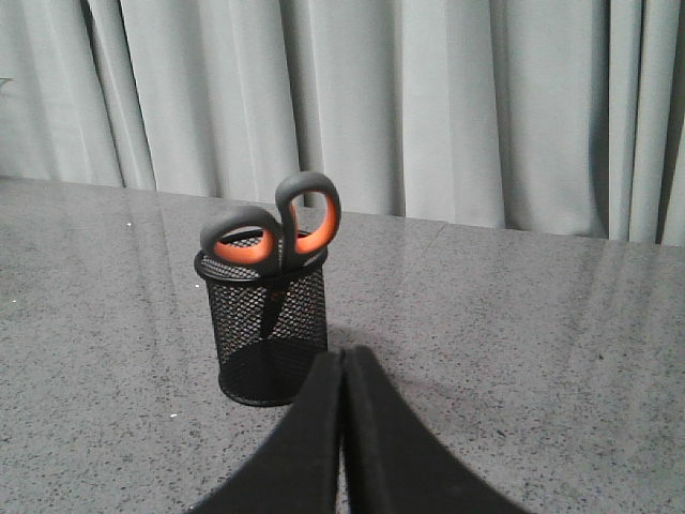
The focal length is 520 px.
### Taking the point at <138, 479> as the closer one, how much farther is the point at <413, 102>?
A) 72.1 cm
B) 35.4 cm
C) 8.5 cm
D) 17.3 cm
B) 35.4 cm

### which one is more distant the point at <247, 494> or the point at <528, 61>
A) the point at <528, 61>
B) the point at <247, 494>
A) the point at <528, 61>

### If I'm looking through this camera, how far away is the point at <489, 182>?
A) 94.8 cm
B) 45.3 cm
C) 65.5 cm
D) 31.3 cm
C) 65.5 cm

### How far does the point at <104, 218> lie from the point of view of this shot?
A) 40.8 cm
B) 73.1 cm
B) 73.1 cm

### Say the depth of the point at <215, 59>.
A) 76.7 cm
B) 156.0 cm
A) 76.7 cm

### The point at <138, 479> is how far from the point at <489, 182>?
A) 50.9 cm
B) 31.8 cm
A) 50.9 cm

